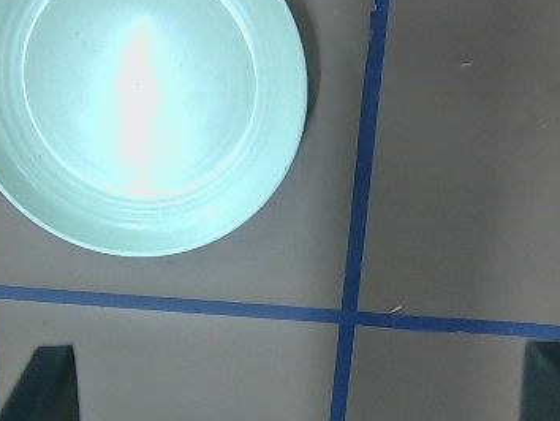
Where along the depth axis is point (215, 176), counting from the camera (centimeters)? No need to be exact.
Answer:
I'd say 44 centimeters.
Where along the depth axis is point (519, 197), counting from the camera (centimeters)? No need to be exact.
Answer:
I'd say 45 centimeters.
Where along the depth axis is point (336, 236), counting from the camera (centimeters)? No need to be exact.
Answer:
I'd say 46 centimeters.
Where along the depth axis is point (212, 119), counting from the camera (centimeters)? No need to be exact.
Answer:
I'd say 43 centimeters.
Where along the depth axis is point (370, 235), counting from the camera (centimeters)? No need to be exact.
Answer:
I'd say 46 centimeters.
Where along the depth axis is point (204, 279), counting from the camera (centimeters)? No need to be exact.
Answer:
I'd say 47 centimeters.
